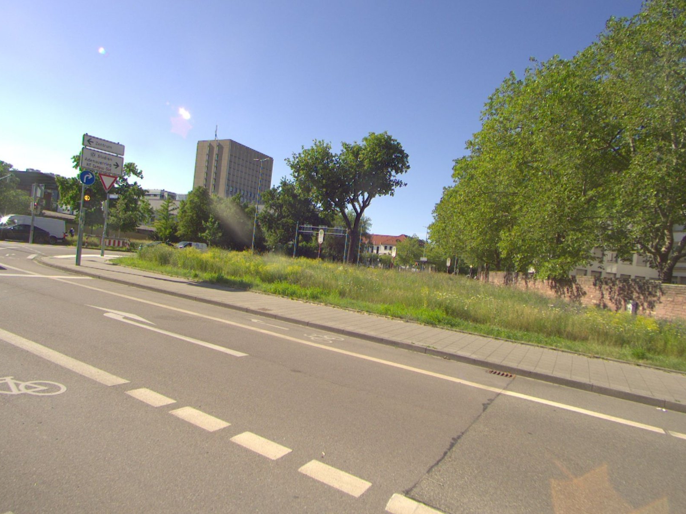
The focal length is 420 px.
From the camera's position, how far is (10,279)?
11796 mm

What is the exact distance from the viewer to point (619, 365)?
949 centimetres

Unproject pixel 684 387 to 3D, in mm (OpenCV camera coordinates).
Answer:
(6419, 2367, 8157)

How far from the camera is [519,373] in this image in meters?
8.07

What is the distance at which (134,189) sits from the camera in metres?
58.3

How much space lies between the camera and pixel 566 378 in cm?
785

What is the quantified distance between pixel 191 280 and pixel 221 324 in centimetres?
821

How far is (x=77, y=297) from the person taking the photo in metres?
10.1

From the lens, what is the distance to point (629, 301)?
25.6 m

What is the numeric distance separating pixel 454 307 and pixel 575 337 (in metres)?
3.34

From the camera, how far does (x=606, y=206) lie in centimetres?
2659

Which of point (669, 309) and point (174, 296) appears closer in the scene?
point (174, 296)

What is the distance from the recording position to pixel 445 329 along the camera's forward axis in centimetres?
1164

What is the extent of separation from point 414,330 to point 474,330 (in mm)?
1853

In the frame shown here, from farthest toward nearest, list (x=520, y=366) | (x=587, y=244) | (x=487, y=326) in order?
(x=587, y=244) → (x=487, y=326) → (x=520, y=366)

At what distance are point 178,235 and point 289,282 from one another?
205 ft

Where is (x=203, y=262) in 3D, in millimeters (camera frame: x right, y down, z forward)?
(-6306, 257, 18845)

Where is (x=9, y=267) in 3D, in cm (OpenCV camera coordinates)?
(-1203, 37, 1480)

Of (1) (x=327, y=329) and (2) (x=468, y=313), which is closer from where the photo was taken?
(1) (x=327, y=329)

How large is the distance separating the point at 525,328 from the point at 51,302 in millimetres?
12172

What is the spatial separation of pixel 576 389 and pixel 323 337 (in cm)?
486

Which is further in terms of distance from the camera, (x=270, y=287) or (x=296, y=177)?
(x=296, y=177)

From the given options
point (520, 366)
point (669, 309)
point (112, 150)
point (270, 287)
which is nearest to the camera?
point (520, 366)
